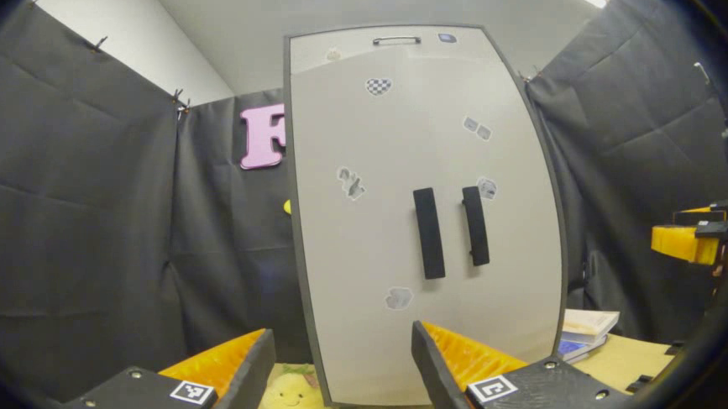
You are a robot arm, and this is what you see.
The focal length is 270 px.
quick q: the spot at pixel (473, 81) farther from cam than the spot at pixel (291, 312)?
No
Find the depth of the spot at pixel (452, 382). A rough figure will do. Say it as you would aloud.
Nine centimetres
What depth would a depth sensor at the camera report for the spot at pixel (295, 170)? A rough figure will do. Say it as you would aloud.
Fifty-five centimetres
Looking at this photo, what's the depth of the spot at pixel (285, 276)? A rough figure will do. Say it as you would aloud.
One hundred eight centimetres
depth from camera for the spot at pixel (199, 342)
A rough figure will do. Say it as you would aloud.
Ninety-seven centimetres
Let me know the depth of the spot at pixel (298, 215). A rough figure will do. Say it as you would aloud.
Fifty-three centimetres
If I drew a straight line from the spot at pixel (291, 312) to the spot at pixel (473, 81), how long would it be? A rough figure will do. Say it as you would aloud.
One hundred fifteen centimetres
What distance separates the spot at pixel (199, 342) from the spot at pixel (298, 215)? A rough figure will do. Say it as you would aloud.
One hundred eight centimetres
